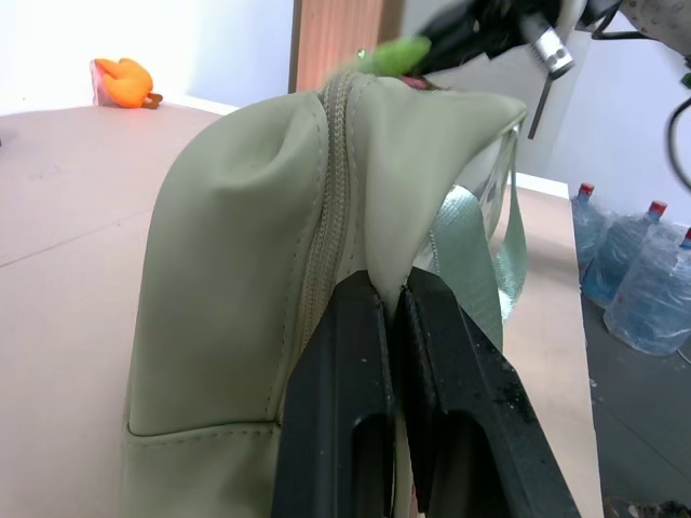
the zipper @ (324, 254) / the spot at (180, 434) distance: 5.9 cm
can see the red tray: nope
the spot at (92, 58) depth value: 67.2 cm
